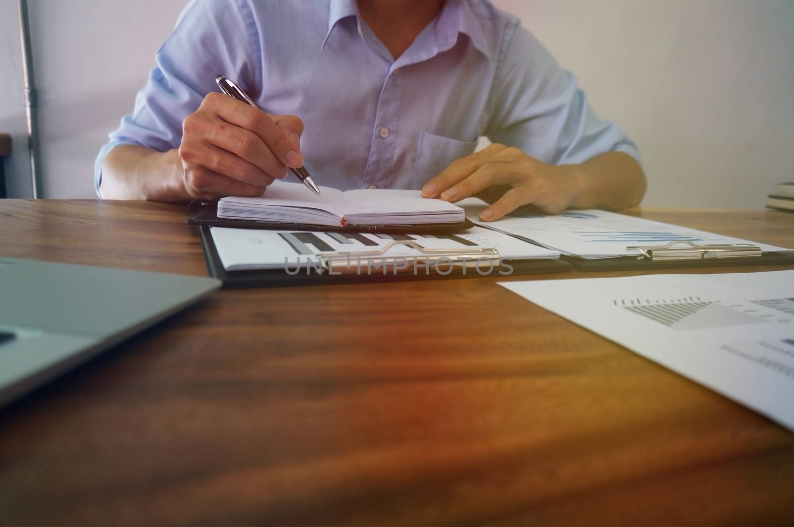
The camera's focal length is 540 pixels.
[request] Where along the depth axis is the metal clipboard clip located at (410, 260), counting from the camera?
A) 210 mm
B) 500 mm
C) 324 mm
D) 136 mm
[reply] C
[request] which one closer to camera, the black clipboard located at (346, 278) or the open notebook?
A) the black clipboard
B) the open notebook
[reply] A
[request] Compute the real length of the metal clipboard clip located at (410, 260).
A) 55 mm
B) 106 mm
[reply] B
